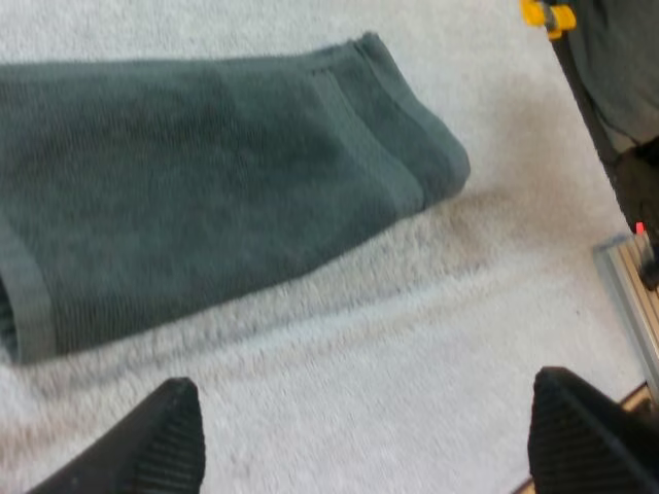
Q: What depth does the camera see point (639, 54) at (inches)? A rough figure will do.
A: roughly 44 inches
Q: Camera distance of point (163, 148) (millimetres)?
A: roughly 326 millimetres
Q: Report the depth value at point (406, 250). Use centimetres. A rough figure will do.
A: roughly 42 centimetres
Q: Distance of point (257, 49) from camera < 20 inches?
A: yes
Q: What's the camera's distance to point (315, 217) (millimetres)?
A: roughly 369 millimetres
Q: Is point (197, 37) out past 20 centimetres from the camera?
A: yes
